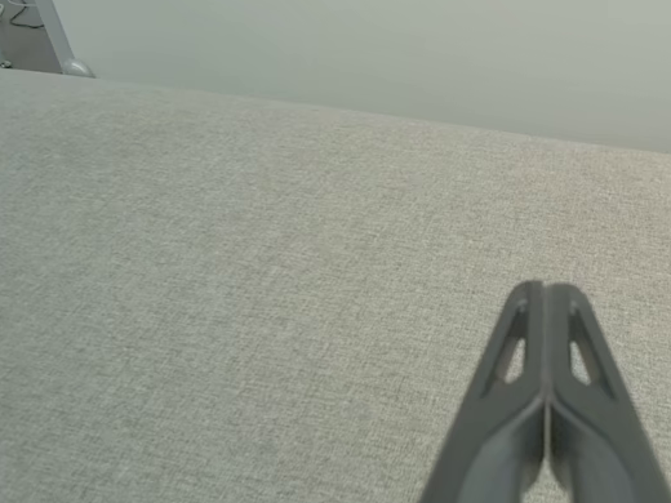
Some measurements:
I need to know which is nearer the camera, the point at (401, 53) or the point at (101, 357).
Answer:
The point at (101, 357)
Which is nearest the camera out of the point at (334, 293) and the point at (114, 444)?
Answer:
The point at (114, 444)
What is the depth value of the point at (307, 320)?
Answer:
About 303 mm
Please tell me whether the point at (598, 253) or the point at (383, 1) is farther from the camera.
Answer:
The point at (383, 1)
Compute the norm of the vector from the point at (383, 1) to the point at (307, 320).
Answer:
About 459 mm
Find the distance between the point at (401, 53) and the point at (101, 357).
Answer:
About 486 mm
